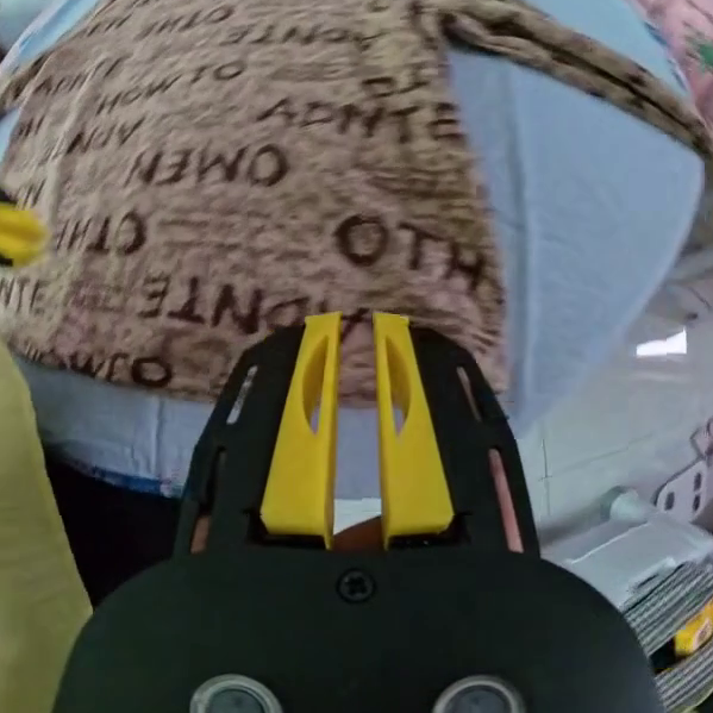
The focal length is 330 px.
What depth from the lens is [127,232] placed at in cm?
22.8

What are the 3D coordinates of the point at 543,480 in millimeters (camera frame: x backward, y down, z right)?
(-1075, 474, 692)

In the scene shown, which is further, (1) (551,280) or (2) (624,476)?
(2) (624,476)

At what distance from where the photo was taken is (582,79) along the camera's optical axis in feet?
0.693

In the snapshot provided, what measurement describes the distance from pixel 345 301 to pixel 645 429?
1.482m

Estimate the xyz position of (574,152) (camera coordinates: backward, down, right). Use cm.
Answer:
(-22.2, -18.0, 19.8)

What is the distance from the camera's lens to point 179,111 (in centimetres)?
23.0

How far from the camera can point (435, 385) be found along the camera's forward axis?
87 millimetres

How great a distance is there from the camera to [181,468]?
23.1cm

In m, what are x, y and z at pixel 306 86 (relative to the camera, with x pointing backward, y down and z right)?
(-0.225, -0.234, -0.045)

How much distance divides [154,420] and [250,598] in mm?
236

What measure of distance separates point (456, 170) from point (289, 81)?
173 mm

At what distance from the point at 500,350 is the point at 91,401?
1.085ft

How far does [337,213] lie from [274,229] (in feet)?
0.157

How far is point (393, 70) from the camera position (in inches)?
8.72

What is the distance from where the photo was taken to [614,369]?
1033 mm

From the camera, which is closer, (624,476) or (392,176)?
(392,176)

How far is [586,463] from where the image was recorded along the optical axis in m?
1.058

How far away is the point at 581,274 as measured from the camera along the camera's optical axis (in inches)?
8.73

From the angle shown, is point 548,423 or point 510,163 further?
point 548,423

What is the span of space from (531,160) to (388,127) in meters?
0.124
